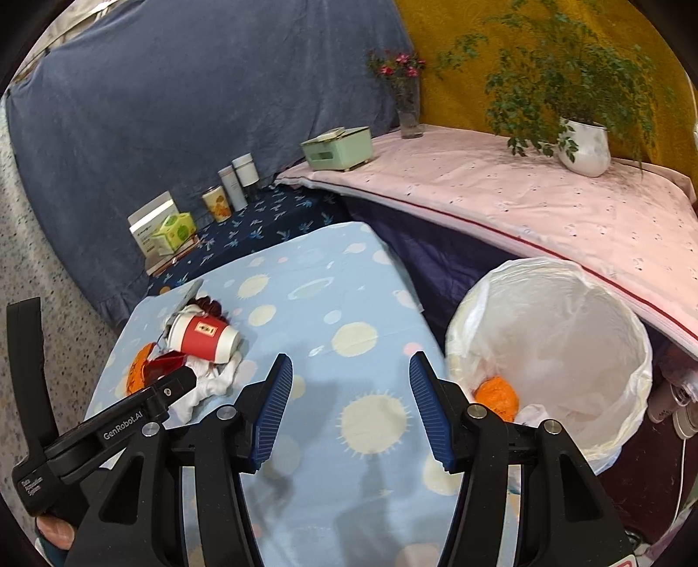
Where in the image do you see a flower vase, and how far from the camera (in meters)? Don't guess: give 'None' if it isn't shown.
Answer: <408, 105>, 0.930 m
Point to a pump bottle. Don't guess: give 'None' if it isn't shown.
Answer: None
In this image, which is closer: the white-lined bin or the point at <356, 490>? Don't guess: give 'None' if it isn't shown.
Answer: the point at <356, 490>
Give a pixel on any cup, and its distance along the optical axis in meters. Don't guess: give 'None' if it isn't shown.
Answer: <203, 338>, 0.302 m
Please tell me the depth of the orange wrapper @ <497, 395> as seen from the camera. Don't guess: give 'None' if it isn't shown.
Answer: 0.377 m
